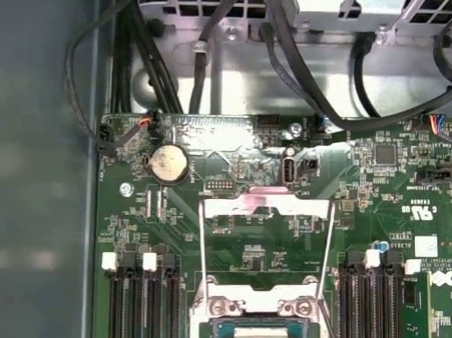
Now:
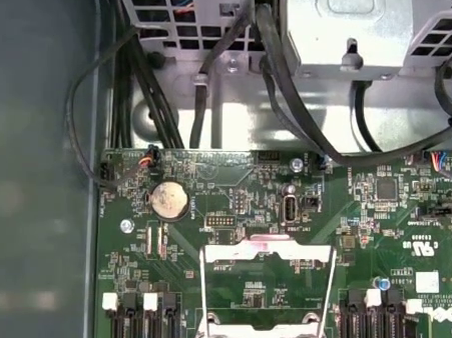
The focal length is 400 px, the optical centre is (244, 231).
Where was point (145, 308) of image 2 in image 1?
[145, 268]
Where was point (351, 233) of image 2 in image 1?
[350, 197]
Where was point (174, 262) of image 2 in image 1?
[174, 225]
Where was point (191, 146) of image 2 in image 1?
[191, 112]
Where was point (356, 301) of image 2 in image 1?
[355, 261]
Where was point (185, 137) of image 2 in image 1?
[185, 104]
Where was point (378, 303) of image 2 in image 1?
[377, 264]
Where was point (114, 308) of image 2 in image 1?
[114, 268]
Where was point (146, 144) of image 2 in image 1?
[146, 110]
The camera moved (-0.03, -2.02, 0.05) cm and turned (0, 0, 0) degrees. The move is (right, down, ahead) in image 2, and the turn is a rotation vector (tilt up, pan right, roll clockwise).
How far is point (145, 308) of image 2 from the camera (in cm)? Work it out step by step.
In image 1: (145, 268)
Lens distortion: small
With the camera's turn undone = (145, 268) rotated by (0, 0, 0) degrees = (145, 268)
Parallax in y = 268 − 308 = -40 px
Pixels from centre = 268 − 231 = 37 px
Depth = (focal length × move down − pixels from centre × move ahead) / parallax = (400 × (-2.02) − 37 × 0.05) / (-40) = (-808 − 1.85) / (-40) = -809.85 / (-40) = 20.2 cm
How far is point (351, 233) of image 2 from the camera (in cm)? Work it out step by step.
In image 1: (350, 197)
Lens distortion: small
With the camera's turn undone = (350, 197) rotated by (0, 0, 0) degrees = (350, 197)
Parallax in y = 197 − 233 = -36 px
Pixels from centre = 197 − 231 = -34 px
Depth = (focal length × move down − pixels from centre × move ahead) / parallax = (400 × (-2.02) − (-34) × 0.05) / (-36) = (-808 − (-1.7)) / (-36) = -806.3 / (-36) = 22.4 cm
